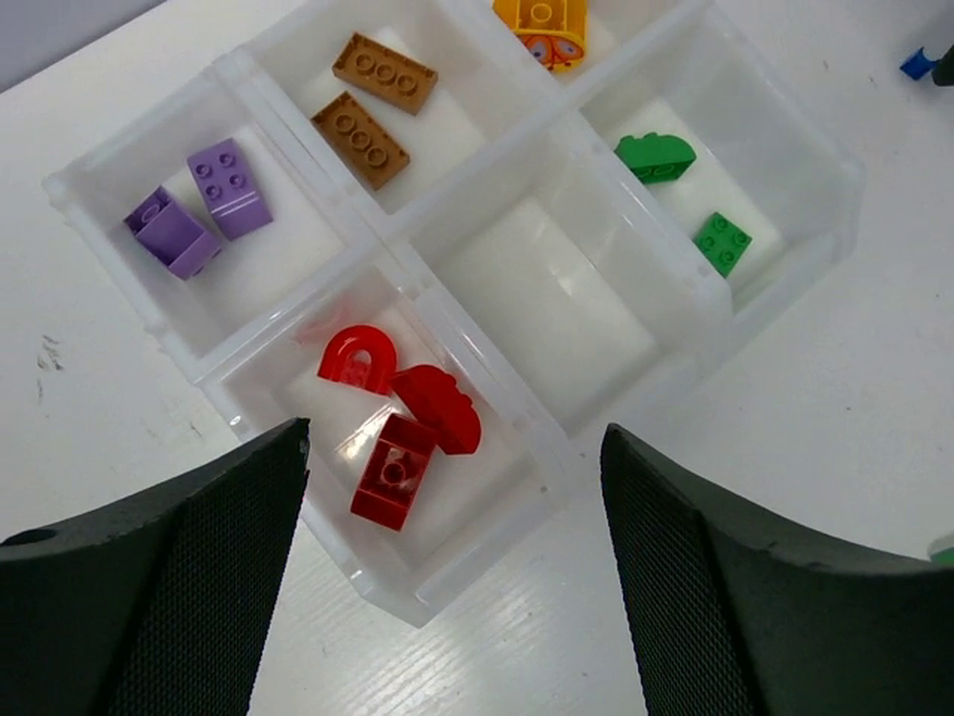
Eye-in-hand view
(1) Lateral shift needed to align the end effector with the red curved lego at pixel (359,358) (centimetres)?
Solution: 6.9 centimetres to the left
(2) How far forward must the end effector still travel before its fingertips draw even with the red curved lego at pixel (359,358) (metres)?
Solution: 0.154 metres
